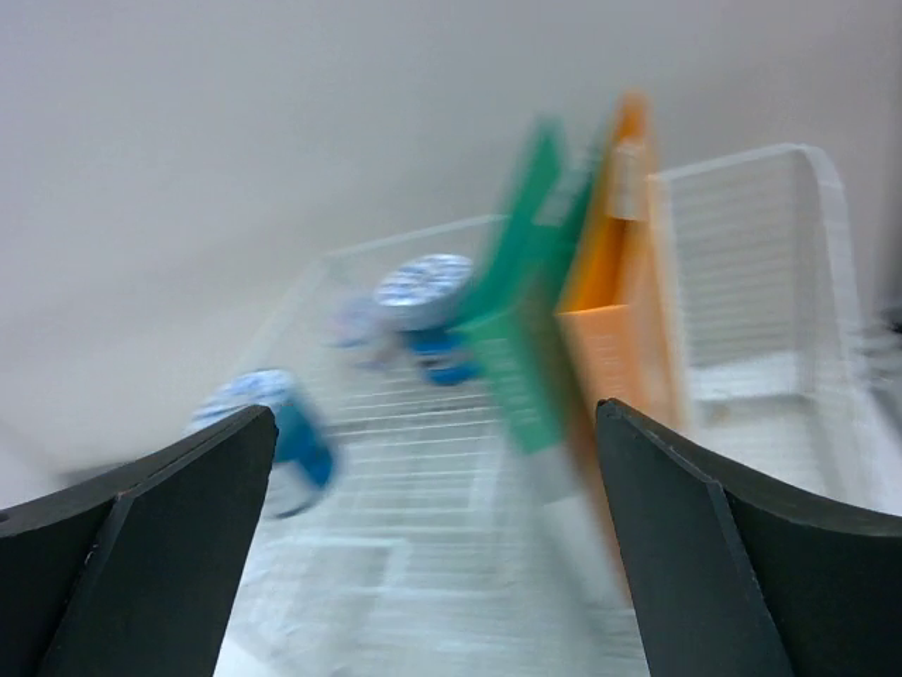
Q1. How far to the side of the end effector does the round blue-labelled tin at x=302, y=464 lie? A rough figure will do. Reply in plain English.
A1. Just about 81 millimeters left.

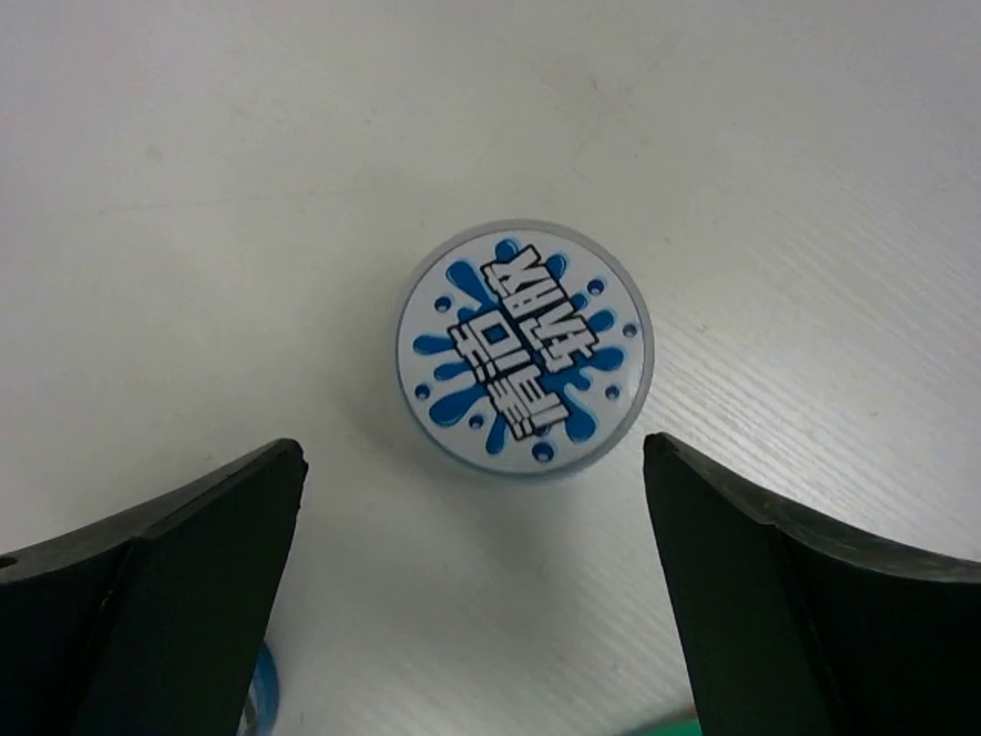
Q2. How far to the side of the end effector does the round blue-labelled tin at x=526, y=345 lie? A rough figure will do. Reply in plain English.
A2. Just about 13 millimeters right.

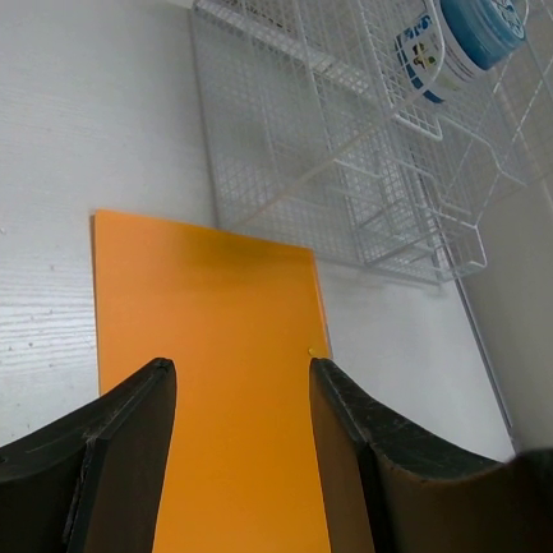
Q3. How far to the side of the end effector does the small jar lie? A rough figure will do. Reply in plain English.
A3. Just about 163 millimeters right.

